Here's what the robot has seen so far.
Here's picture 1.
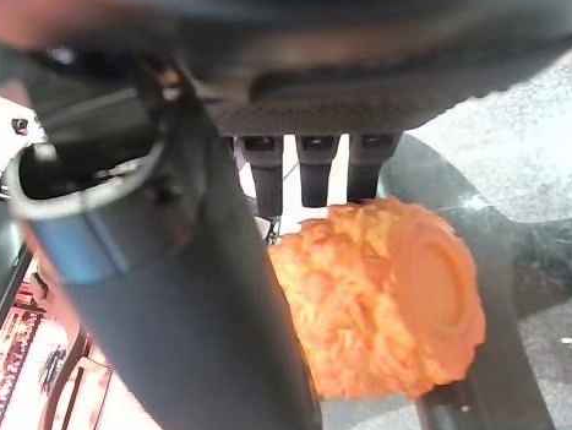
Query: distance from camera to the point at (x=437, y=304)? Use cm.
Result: approximately 12.8 cm
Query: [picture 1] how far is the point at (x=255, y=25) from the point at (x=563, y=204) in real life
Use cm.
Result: approximately 15.5 cm
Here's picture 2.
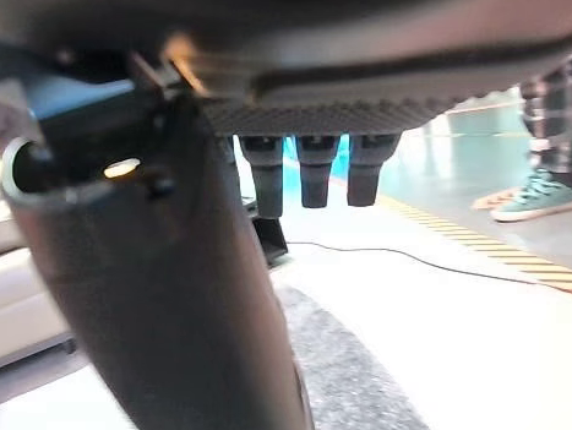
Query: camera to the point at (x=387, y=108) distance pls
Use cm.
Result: approximately 6.7 cm
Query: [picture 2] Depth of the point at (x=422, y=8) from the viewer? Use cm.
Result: approximately 4.8 cm
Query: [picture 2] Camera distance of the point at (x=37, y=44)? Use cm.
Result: approximately 5.0 cm
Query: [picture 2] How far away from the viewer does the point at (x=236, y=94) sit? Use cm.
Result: approximately 5.8 cm
